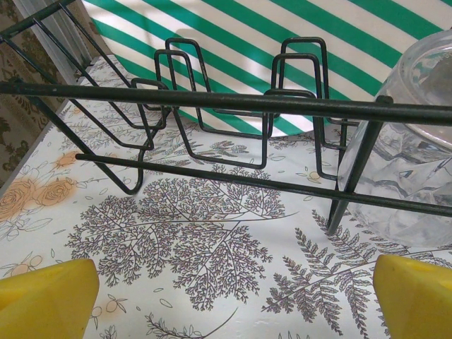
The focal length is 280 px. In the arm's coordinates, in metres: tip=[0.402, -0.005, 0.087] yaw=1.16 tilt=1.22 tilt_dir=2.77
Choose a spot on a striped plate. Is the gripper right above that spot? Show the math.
Striped plate: at (241, 34)
Spot straight below the gripper: (251, 326)
Offset right in the picture ≈ 0.010 m, ignoring height (the point only appears left of the landing spot because of the viewpoint)
Offset up in the picture ≈ 0.157 m
Picture right, in the arm's axes = (cos(yaw), sin(yaw)) = (cos(1.16), sin(1.16)) = (0.399, 0.917)
Picture up, in the arm's axes = (-sin(yaw), cos(yaw)) = (-0.917, 0.399)
Move = offset right × picture right + offset up × picture up = 0.010 × (0.399, 0.917) + 0.157 × (-0.917, 0.399) = (-0.140, 0.072) m
Target = tip + move = (0.402, -0.005) + (-0.140, 0.072) = (0.262, 0.067) m
Distance to move = √((-0.140)² + 0.072²) = 0.157 m
Lined up (within 0.02 m)? 0.157 ≥ 0.02, so no
